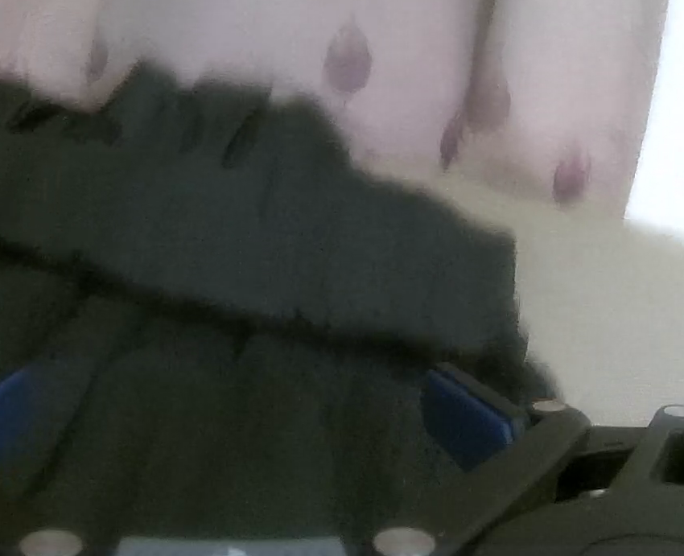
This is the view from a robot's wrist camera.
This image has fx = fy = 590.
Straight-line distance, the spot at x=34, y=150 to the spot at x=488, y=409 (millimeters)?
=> 377
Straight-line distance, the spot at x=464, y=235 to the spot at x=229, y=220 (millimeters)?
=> 184
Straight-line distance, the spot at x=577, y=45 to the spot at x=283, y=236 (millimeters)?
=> 432
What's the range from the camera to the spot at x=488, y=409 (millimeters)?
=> 102
